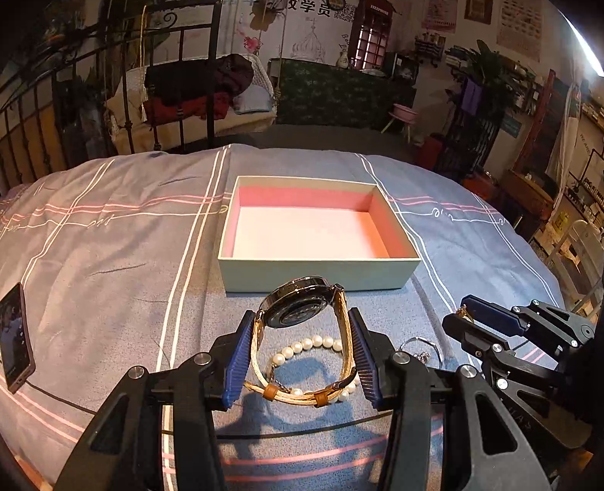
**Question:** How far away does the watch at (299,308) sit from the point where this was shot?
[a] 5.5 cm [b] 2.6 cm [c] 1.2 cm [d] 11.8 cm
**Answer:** d

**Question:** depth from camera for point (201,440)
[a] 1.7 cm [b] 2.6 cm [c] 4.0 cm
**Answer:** c

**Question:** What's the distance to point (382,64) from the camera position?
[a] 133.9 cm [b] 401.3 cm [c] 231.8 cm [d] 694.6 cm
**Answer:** c

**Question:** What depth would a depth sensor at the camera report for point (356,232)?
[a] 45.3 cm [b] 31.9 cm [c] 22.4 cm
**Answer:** b

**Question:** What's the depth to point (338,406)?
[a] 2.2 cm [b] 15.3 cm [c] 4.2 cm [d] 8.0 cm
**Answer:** b

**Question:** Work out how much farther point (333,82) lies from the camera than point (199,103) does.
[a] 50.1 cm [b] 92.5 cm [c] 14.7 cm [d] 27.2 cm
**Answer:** b

